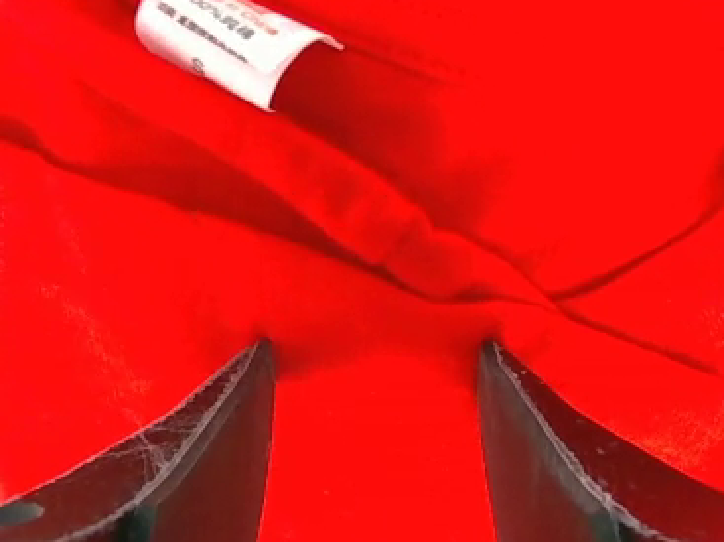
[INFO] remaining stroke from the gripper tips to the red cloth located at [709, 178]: 1.7cm
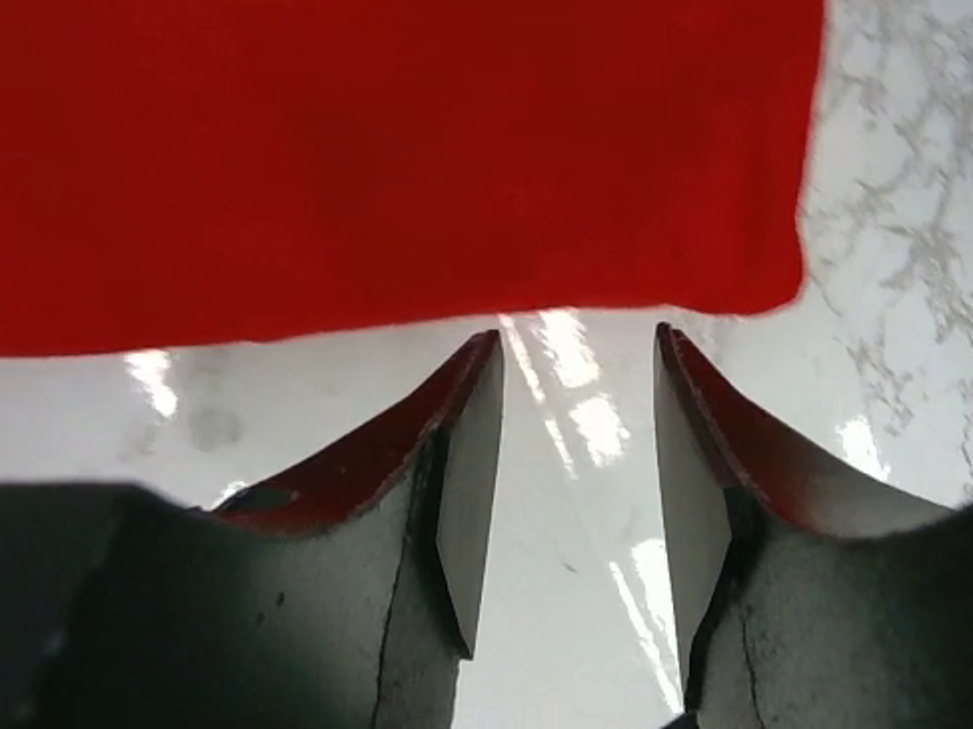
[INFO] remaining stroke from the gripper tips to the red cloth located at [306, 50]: 6.3cm
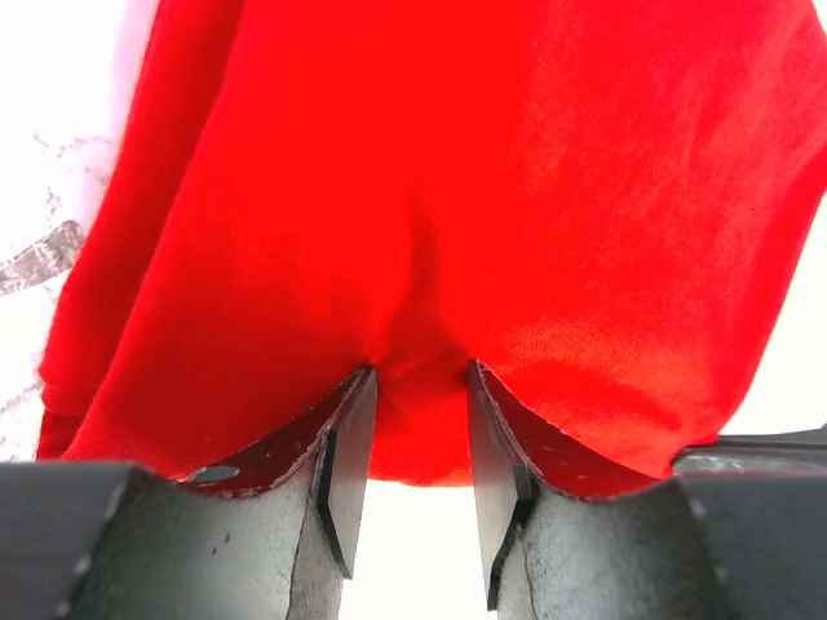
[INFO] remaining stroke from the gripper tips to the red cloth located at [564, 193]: 3.5cm
